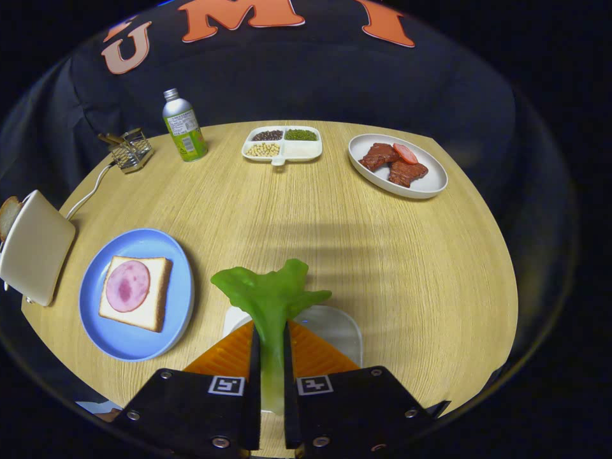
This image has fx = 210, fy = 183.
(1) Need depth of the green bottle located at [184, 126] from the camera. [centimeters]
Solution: 30.8 centimeters
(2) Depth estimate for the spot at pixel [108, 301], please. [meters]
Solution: 0.156 meters
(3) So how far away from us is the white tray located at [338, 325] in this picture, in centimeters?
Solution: 18.4 centimeters
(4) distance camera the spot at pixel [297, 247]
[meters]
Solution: 0.257 meters
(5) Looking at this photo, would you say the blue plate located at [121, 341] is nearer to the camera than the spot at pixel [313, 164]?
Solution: yes
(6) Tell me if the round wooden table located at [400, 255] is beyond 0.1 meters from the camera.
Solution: yes
